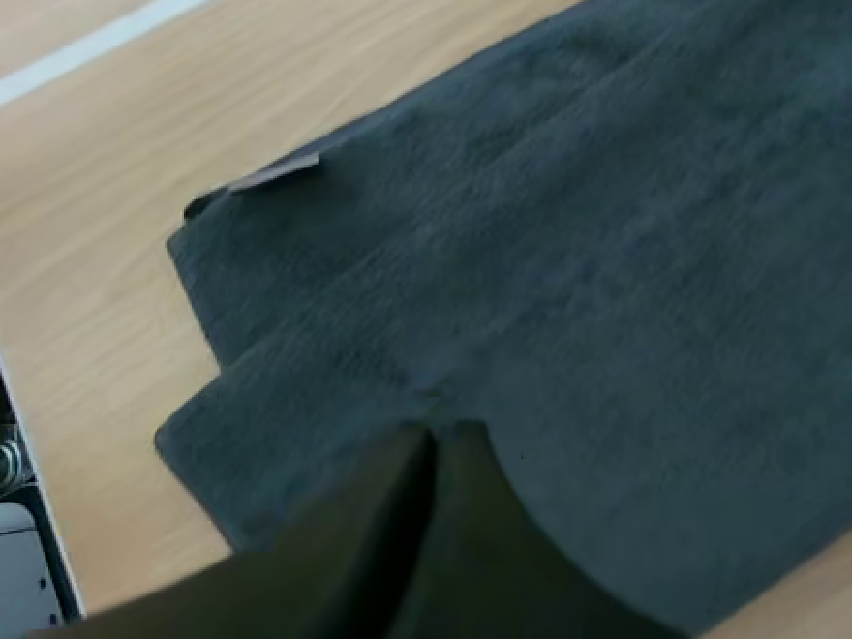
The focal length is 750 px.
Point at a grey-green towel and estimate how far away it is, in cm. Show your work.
Pixel: (750, 233)
Endpoints: (526, 31), (805, 556)
Apparent size = √((805 - 526)² + (556 - 31)²) = 595 px
True size ≈ 23.8 cm
Depth = focal length · true size / apparent size = 750 · 23.8 / 595 = 30.0 cm
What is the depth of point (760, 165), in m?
0.310
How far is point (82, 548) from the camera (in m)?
0.286
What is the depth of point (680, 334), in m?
0.293
